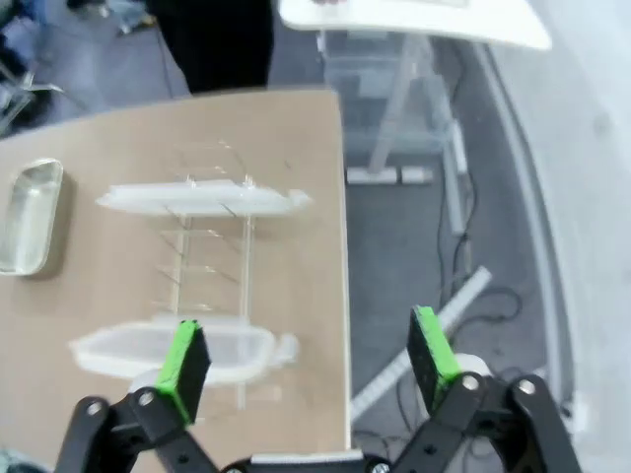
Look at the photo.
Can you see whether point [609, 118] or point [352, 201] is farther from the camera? point [352, 201]
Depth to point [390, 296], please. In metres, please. 1.38
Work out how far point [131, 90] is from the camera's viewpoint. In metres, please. 1.71
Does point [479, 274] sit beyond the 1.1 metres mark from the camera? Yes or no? Yes.
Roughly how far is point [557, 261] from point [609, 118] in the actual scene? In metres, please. 0.64
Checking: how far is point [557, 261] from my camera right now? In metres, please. 1.28
